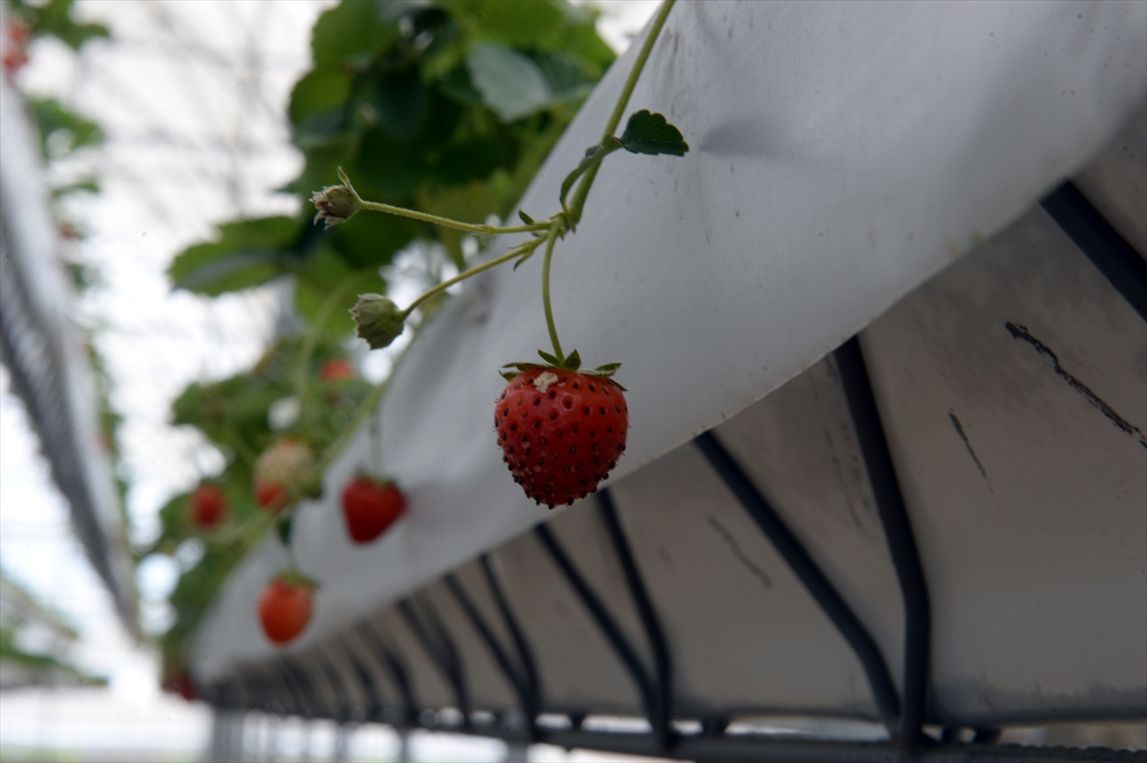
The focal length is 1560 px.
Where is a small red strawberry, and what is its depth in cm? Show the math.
Position in the image: (561, 431)
Endpoints: (550, 506), (573, 355)
Size in the image = sqrt((573 - 550)^2 + (506 - 355)^2) = 153 px
Real size: about 3.2 cm
Distance from the camera = focal length * real size / size in the image = 1560 * 3.2 / 153 = 32.6 cm
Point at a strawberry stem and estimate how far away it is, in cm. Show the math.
Position in the image: (449, 222)
Endpoints: (360, 206), (544, 229)
Size in the image = sqrt((544 - 360)^2 + (229 - 206)^2) = 185 px
Real size: about 3.8 cm
Distance from the camera = focal length * real size / size in the image = 1560 * 3.8 / 185 = 32.0 cm
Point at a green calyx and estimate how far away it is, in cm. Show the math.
Position in the image: (562, 367)
Endpoints: (503, 366), (618, 368)
Size in the image = sqrt((618 - 503)^2 + (368 - 366)^2) = 115 px
Real size: about 2.5 cm
Distance from the camera = focal length * real size / size in the image = 1560 * 2.5 / 115 = 33.9 cm
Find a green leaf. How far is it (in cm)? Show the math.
Position in the image: (235, 257)
Endpoints: (172, 282), (297, 230)
Size in the image = sqrt((297 - 172)^2 + (282 - 230)^2) = 135 px
Real size: about 6.5 cm
Distance from the camera = focal length * real size / size in the image = 1560 * 6.5 / 135 = 75.1 cm
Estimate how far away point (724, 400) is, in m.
0.347
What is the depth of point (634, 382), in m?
0.382
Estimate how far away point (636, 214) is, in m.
0.392
